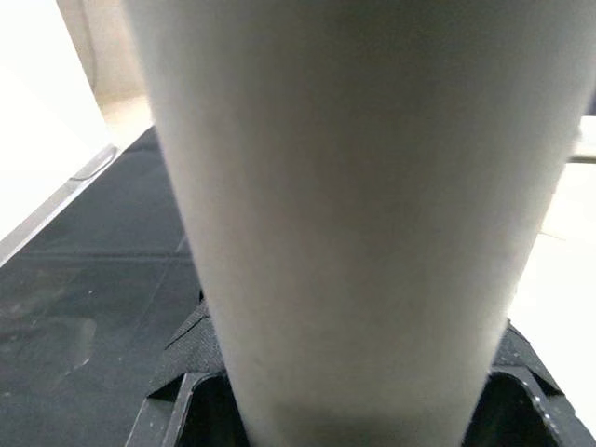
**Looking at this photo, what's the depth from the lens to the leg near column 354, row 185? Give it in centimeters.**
4.0cm

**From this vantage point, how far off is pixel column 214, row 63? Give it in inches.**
1.4in

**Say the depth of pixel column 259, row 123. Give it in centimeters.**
3.8cm

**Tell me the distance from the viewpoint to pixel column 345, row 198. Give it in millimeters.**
41mm

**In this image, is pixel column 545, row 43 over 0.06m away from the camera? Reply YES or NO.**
NO

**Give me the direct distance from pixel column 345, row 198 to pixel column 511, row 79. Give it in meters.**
0.020m

